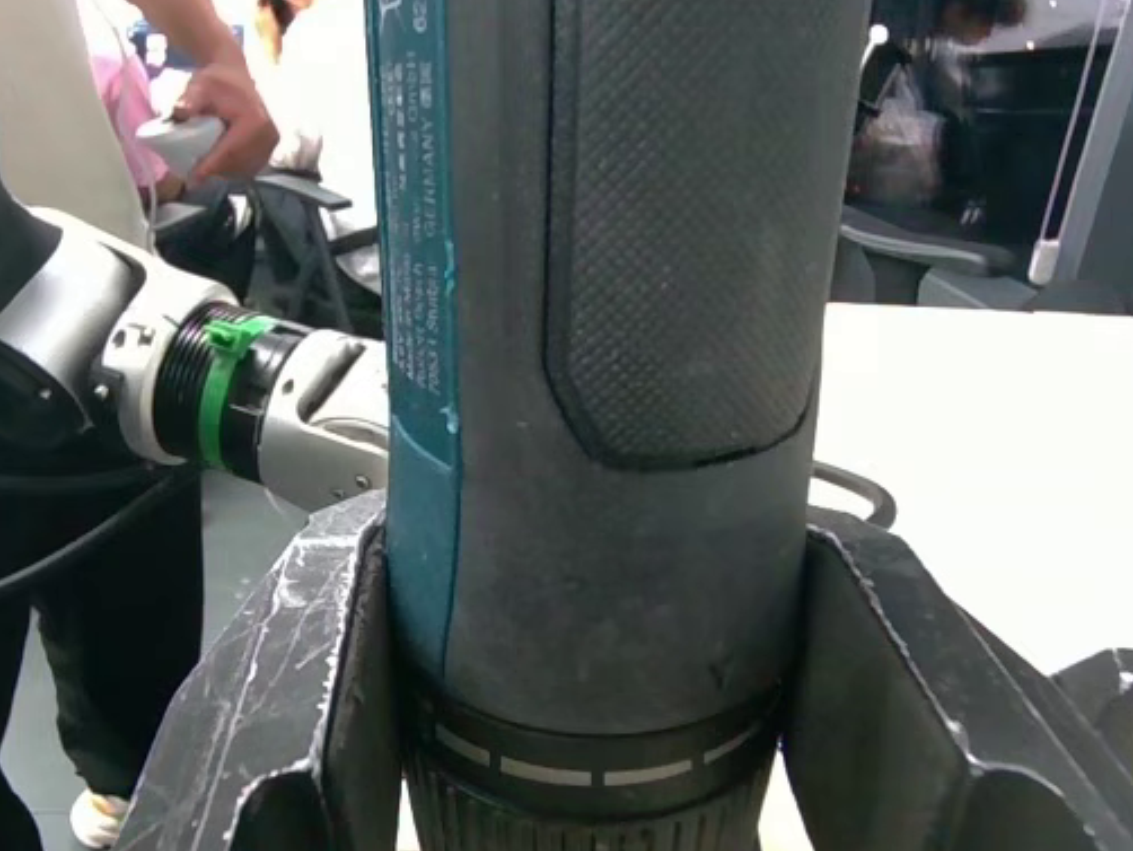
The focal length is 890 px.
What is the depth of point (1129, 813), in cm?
5.7
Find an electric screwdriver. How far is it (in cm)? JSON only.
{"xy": [615, 64], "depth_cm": 5.7}
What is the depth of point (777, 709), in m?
0.082
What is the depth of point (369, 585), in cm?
7.3
